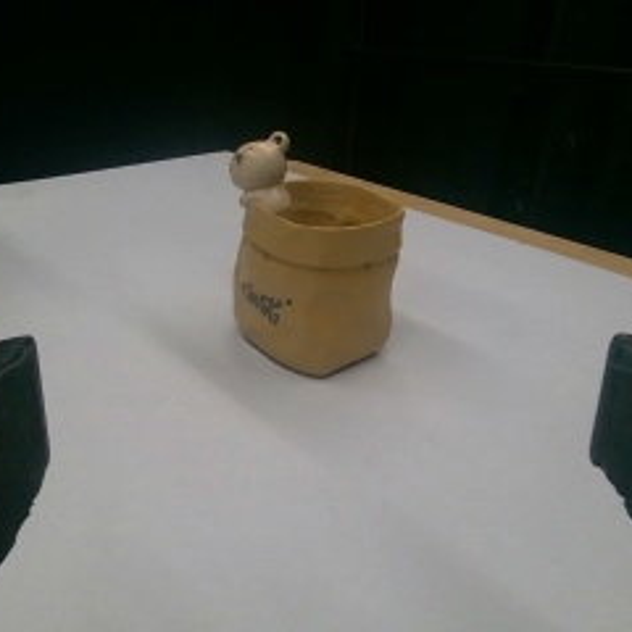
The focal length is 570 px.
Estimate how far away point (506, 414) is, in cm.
25.6
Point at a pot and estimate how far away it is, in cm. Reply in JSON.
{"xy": [317, 277], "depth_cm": 25.2}
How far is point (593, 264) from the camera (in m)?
0.43
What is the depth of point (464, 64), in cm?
122.0
